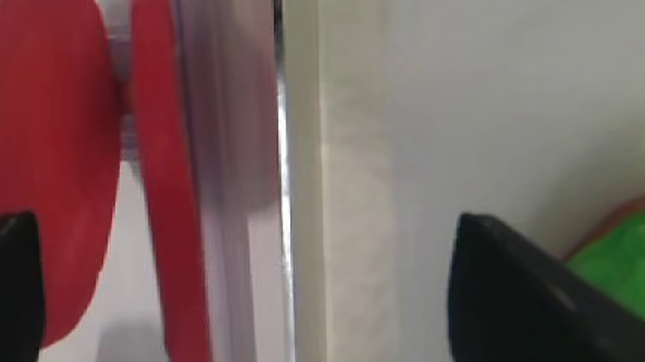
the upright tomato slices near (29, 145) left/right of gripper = left
